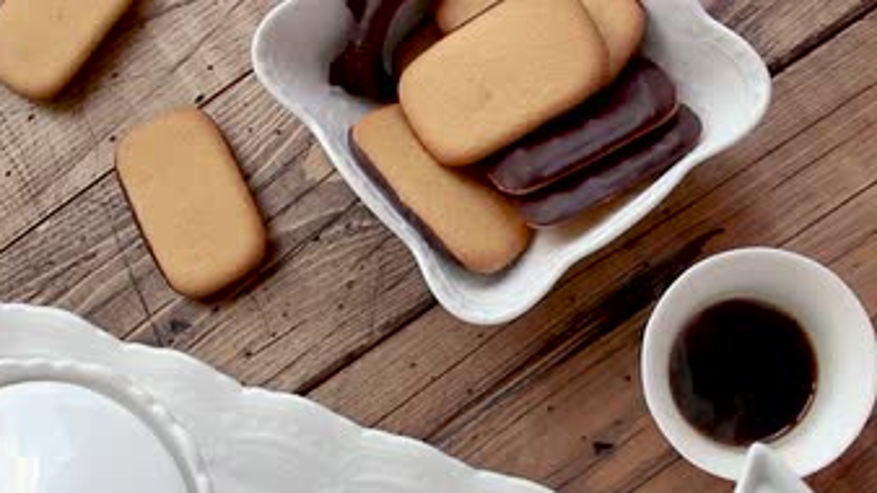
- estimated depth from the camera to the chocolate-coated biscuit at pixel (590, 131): 64.6 cm.
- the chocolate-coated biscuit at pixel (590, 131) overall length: 6.0 cm.
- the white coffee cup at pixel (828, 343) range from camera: 65.2 cm.
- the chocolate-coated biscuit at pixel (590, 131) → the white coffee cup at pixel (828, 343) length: 9.5 cm.
